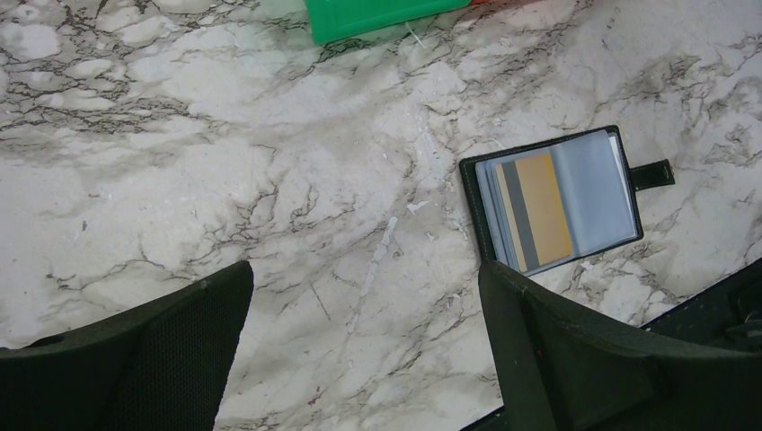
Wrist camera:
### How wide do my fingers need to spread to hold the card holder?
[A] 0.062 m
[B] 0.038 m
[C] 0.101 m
[C]

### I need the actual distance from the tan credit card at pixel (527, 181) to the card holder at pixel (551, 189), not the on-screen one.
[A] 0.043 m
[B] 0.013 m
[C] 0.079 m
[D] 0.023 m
[D]

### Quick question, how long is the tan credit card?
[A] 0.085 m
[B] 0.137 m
[A]

